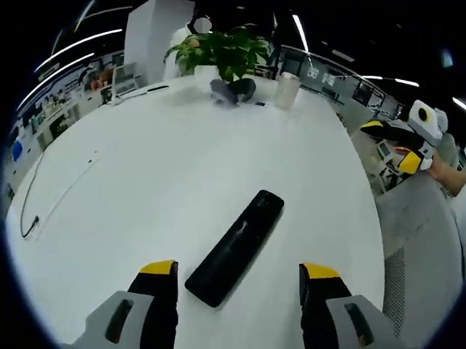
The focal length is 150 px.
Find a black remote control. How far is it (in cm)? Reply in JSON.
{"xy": [237, 247], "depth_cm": 14.5}
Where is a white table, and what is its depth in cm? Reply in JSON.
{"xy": [145, 182], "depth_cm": 19.8}
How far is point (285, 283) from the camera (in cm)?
13.6
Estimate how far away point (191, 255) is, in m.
0.145
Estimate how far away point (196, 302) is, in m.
0.112
